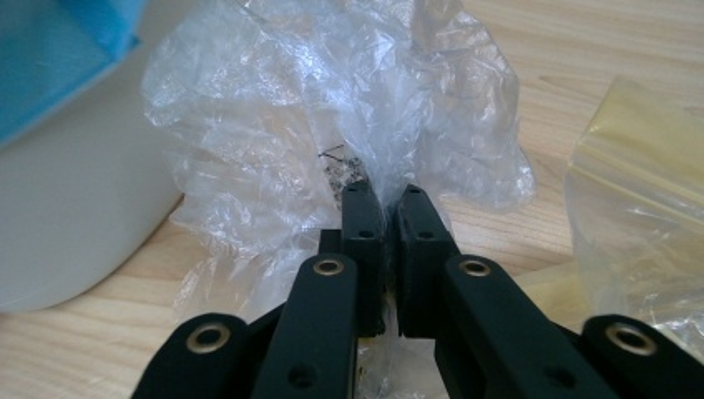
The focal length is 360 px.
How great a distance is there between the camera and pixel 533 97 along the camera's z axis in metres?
0.21

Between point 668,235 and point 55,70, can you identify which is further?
point 668,235

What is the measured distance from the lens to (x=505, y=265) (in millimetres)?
160

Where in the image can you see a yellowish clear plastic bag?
(641, 206)

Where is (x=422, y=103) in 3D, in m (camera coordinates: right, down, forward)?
(0.022, -0.030, 0.112)

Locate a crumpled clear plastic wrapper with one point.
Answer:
[332,125]

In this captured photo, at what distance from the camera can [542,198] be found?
0.573 ft

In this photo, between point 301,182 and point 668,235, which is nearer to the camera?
point 301,182

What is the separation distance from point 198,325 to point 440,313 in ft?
0.15

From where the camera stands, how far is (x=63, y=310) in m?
0.16

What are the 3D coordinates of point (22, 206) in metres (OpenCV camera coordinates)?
(-0.105, 0.002, 0.115)

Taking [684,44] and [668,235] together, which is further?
[684,44]

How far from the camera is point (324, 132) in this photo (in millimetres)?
108

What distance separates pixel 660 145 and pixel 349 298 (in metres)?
0.20

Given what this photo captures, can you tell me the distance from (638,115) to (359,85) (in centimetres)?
17.7

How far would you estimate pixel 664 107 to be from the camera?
0.20 meters

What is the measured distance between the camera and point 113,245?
15.5 centimetres

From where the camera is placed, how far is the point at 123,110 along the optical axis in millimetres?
128

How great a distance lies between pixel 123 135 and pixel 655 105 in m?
0.26

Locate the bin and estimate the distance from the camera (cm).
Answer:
(73, 218), 13.3 cm
